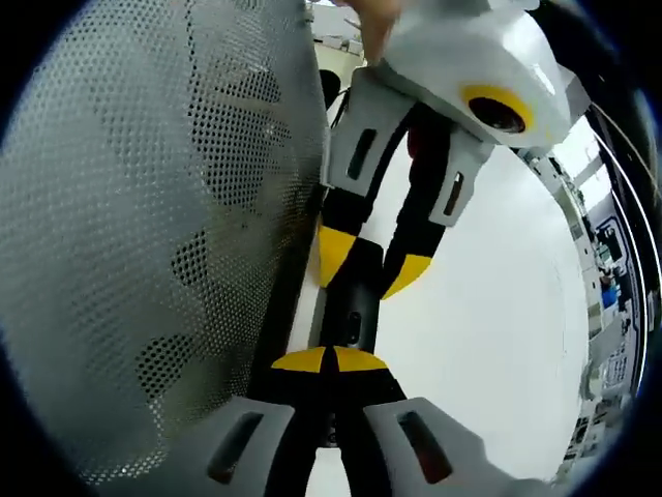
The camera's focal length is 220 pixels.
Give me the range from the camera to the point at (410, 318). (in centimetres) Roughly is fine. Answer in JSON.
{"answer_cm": 17}
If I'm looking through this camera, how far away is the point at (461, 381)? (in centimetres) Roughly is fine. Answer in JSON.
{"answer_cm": 16}
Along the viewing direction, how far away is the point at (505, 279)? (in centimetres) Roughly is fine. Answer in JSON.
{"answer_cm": 23}
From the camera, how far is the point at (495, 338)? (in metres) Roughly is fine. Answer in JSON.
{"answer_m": 0.19}
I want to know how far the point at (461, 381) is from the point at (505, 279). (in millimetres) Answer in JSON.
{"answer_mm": 159}
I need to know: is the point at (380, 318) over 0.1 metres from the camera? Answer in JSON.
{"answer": true}
